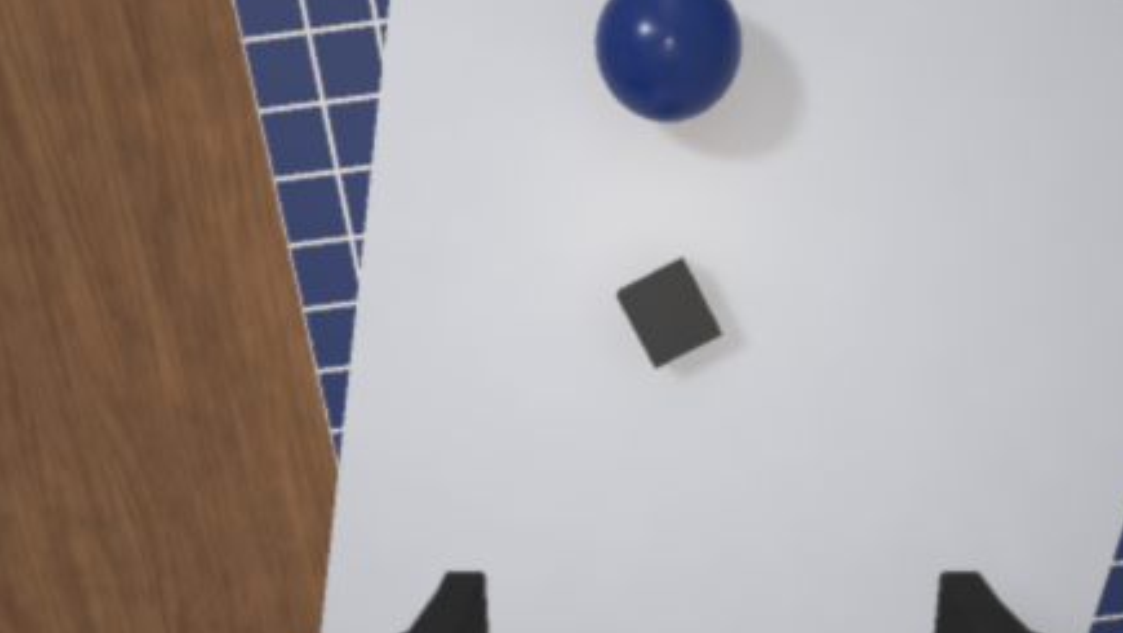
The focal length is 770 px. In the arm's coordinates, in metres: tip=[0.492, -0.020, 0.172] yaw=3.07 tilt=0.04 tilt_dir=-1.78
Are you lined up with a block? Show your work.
Block: pixel (669, 313)
Going straight down, the gripper lands at: (676, 358)
Offset right in the image ≈ -0.002 m
Offset up in the image ≈ 0.020 m
Image right, in the arm's axes = (cos(yaw), sin(yaw)) = (cos(3.07), sin(3.07)) = (-0.997, 0.072)
Image up, in the arm's axes = (-sin(yaw), cos(yaw)) = (-0.072, -0.997)
Move = offset right × image right + offset up × image up = -0.002 × (-0.997, 0.072) + 0.020 × (-0.072, -0.997) = (0.001, -0.020) m
Target = tip + move = (0.492, -0.020) + (0.001, -0.020) = (0.493, -0.040) m
Distance to move = √(0.001² + (-0.020)²) = 0.02002 m
Lined up (within 0.02 m)? 0.02002 ≥ 0.02, so no
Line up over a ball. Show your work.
Ball: pixel (667, 45)
Going straight down, the gripper lands at: (676, 358)
Offset right in the image ≈ -0.006 m
Offset up in the image ≈ 0.123 m
Image right, in the arm's axes = (cos(yaw), sin(yaw)) = (cos(3.07), sin(3.07)) = (-0.997, 0.072)
Image up, in the arm's axes = (-sin(yaw), cos(yaw)) = (-0.072, -0.997)
Move = offset right × image right + offset up × image up = -0.006 × (-0.997, 0.072) + 0.123 × (-0.072, -0.997) = (-0.003, -0.123) m
Target = tip + move = (0.492, -0.020) + (-0.003, -0.123) = (0.489, -0.143) m
Distance to move = √((-0.003)² + (-0.123)²) = 0.123 m
Already lined up (within 0.02 m)? 0.123 ≥ 0.02, so no
